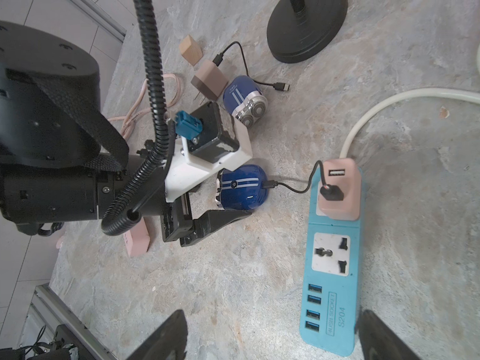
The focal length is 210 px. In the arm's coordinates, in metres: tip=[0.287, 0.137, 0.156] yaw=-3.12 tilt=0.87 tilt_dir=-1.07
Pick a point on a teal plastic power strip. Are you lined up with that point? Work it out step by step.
Teal plastic power strip: pixel (335, 276)
Going straight down, the gripper lands at: (333, 292)
Error right in the image ≈ 0.002 m
Error up in the image ≈ 0.012 m
Image right, in the arm's axes = (cos(yaw), sin(yaw)) = (cos(-3.12), sin(-3.12)) = (-1.000, -0.022)
Image up, in the arm's axes = (-sin(yaw), cos(yaw)) = (0.022, -1.000)
Move = error right × image right + error up × image up = 0.002 × (-1.000, -0.022) + 0.012 × (0.022, -1.000) = (-0.002, -0.012) m
Goal = tip + move = (0.287, 0.137) + (-0.002, -0.012) = (0.285, 0.125) m
Length of the move = √((-0.002)² + (-0.012)²) = 0.012 m
Lined up (within 0.02 m)? 0.012 < 0.02, so yes
